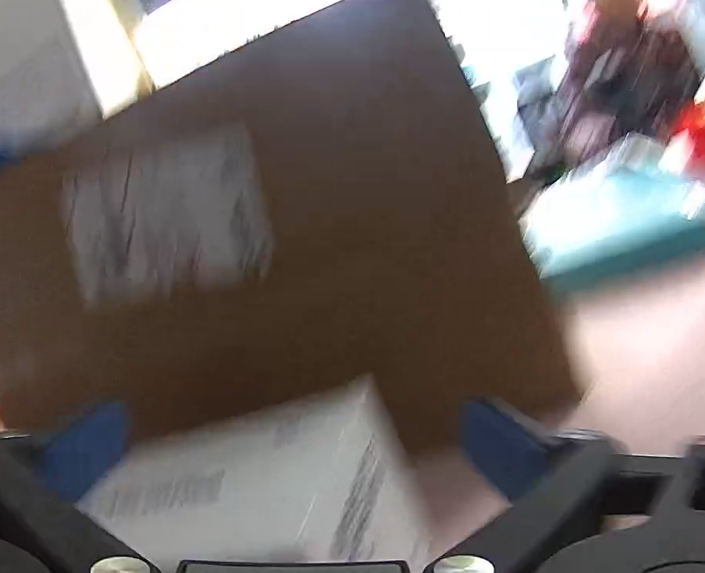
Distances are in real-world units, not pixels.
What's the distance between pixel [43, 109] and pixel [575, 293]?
1.675 m
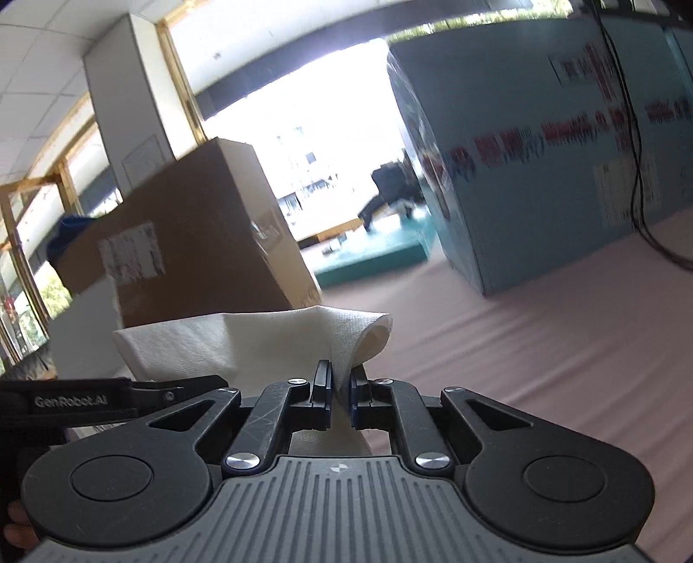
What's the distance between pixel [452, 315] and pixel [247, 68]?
3.888 m
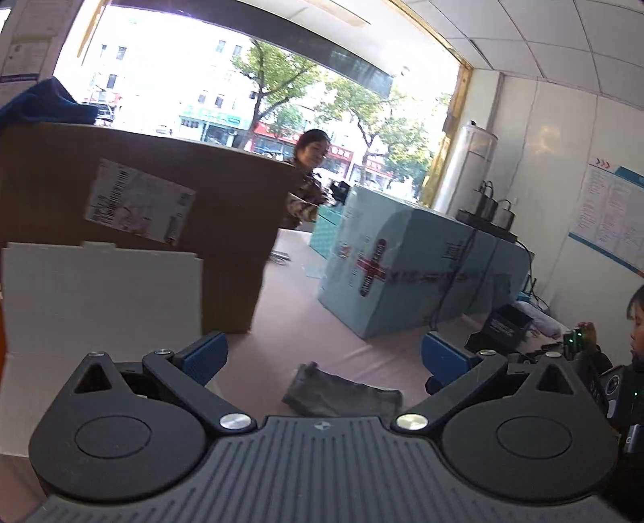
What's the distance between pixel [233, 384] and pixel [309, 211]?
1.042 m
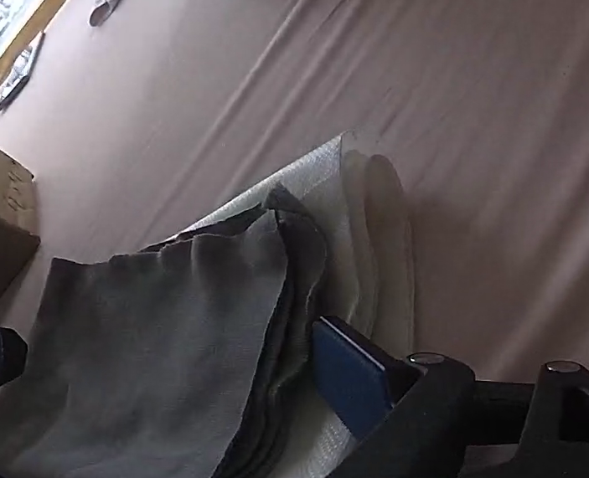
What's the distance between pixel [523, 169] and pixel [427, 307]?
0.045 m
